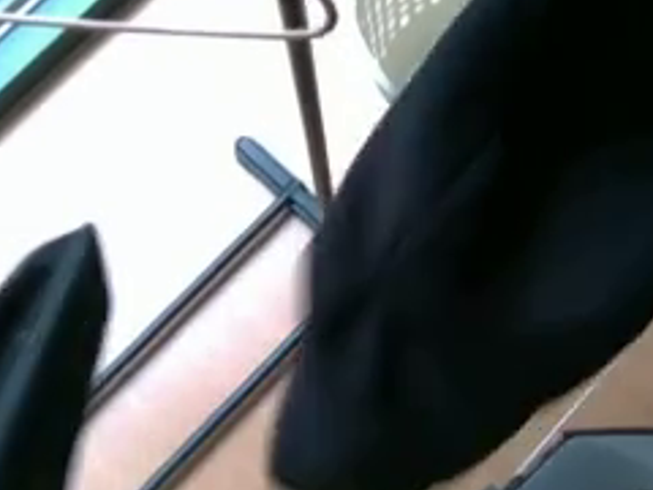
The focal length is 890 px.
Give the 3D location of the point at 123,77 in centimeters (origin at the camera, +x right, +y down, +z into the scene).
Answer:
(-35.2, -28.7, 154.2)

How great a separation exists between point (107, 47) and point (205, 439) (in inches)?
27.30

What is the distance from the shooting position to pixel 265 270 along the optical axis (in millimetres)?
1451

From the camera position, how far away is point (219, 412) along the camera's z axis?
4.445 ft

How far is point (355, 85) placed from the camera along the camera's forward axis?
5.080ft

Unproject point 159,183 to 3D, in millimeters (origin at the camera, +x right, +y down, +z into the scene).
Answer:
(-282, -101, 1487)

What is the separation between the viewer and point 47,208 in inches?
58.35

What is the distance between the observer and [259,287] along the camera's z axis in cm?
144.2

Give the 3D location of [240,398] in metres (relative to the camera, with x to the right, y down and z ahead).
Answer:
(-0.136, 0.239, 1.366)

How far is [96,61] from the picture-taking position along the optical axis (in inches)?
61.10

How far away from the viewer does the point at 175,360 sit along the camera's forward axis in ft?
4.648

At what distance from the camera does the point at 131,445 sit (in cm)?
137.9

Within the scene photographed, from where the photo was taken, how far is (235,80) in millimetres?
1533
